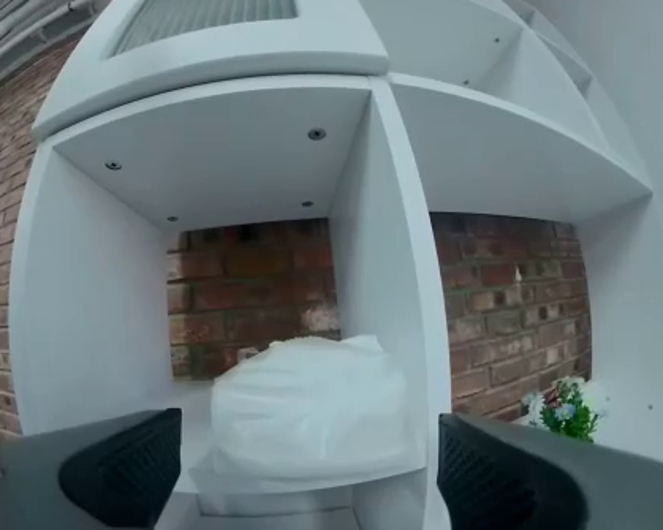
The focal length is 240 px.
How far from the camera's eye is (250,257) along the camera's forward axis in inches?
16.62

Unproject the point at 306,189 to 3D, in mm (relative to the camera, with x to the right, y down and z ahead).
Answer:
(-29, -90, 279)

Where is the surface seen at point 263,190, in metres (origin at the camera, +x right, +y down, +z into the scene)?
(-0.077, -0.087, 0.268)

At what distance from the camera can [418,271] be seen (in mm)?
127

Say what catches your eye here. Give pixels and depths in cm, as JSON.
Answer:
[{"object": "brick wall", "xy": [247, 293], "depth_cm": 40.6}, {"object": "shelf", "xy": [402, 293], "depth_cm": 14.1}, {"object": "pack", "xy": [310, 405], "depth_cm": 9.9}]

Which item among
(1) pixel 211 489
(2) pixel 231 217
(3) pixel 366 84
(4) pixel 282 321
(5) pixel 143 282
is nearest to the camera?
(1) pixel 211 489

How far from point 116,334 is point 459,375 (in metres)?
0.581

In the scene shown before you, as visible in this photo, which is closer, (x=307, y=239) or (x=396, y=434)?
(x=396, y=434)

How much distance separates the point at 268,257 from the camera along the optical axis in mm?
427

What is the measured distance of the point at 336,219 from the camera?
0.305 metres

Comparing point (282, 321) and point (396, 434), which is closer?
point (396, 434)

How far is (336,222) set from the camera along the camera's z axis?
30.7 centimetres

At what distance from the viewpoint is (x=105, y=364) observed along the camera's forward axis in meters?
0.153

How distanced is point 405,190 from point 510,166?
26.4 centimetres

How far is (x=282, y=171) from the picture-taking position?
0.781 feet

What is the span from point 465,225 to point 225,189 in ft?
1.663

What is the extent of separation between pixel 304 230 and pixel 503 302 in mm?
482

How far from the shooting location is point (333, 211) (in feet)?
1.042
